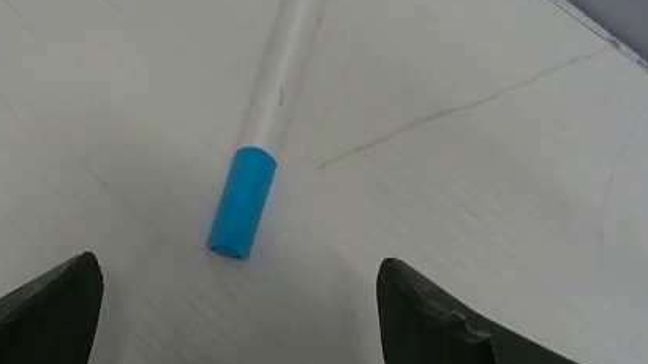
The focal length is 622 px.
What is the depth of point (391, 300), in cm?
13.6
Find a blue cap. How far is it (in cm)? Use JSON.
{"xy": [243, 203], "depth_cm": 17.5}
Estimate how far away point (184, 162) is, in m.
0.186
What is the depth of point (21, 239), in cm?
17.7
